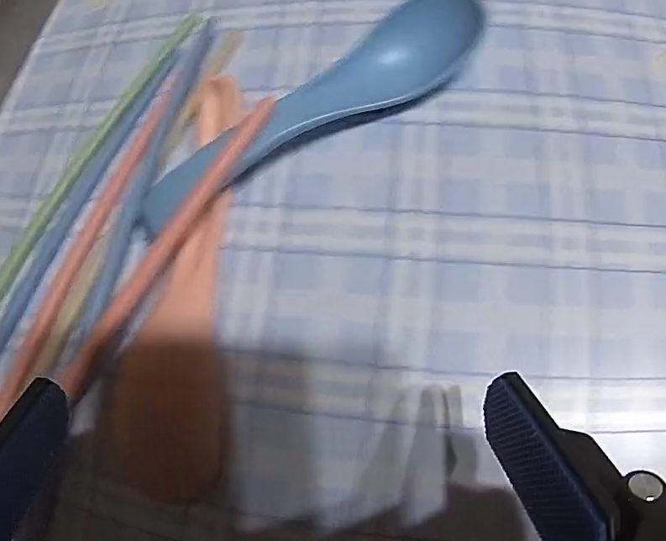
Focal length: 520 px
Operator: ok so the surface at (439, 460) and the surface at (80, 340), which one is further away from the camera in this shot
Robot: the surface at (80, 340)
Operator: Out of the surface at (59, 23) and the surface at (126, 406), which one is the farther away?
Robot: the surface at (59, 23)
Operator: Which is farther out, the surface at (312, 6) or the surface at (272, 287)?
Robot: the surface at (312, 6)
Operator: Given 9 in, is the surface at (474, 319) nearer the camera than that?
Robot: yes
